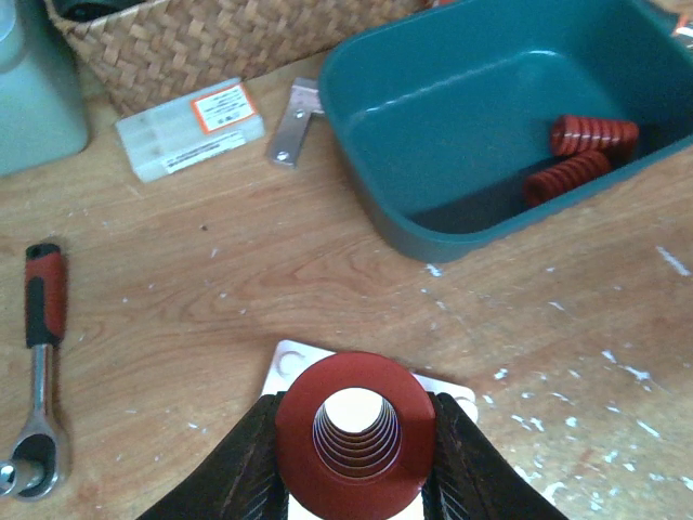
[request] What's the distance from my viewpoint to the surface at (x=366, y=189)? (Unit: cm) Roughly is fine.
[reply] Approximately 25 cm
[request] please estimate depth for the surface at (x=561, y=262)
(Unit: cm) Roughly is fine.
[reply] Approximately 29 cm
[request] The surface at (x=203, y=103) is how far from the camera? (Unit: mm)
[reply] Approximately 312 mm
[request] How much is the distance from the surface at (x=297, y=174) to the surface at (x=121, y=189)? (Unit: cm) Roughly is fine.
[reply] Approximately 13 cm
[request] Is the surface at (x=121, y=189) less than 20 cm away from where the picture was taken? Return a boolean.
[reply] False
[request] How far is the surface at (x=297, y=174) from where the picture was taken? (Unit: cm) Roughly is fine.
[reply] Approximately 31 cm
